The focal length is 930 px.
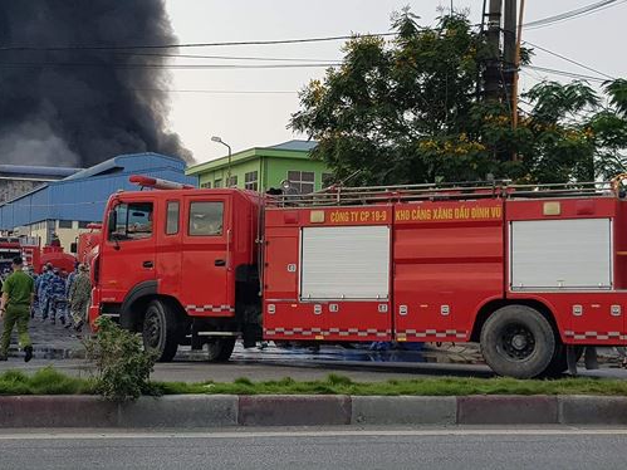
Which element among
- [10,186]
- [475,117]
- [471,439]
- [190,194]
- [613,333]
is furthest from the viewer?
[10,186]

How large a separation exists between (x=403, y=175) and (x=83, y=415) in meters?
11.8

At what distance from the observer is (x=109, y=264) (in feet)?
48.9

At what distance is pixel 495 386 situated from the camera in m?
9.06

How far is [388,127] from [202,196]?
20.7 feet

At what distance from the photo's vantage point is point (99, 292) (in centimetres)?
1495

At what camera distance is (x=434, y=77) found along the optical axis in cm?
1897

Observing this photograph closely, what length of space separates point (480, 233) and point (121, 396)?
606cm

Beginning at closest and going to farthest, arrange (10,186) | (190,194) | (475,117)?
(190,194)
(475,117)
(10,186)

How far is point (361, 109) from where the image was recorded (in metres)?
19.1

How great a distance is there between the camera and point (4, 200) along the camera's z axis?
247ft

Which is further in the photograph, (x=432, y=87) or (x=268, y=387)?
(x=432, y=87)

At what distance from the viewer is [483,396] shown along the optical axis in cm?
867

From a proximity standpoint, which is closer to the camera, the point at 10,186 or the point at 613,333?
the point at 613,333

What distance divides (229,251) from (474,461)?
7563 millimetres

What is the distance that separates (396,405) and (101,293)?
301 inches

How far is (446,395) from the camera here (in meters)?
8.74

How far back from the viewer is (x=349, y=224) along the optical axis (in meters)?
13.4

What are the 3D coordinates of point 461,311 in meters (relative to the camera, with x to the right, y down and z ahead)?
(1.98, 1.01, 12.40)

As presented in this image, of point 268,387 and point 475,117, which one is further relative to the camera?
point 475,117

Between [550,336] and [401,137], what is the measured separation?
803 centimetres

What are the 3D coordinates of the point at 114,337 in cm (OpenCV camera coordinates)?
(-177, 91, 822)

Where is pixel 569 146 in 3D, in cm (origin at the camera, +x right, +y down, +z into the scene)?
(496, -172, 1808)
